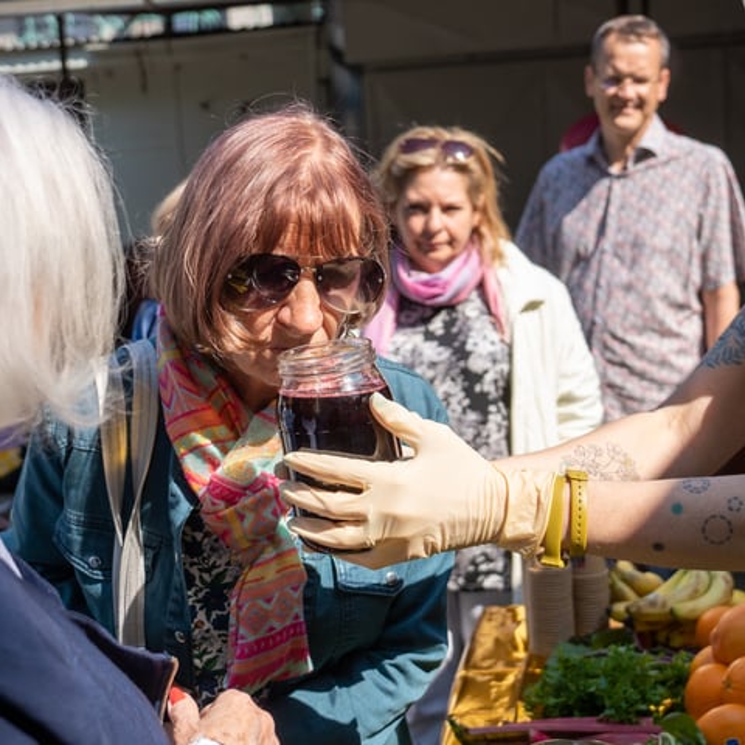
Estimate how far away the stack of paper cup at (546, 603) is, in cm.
307.4
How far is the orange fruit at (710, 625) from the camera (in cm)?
296.7
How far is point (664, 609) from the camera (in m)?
3.10
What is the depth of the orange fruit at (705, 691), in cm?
251.5
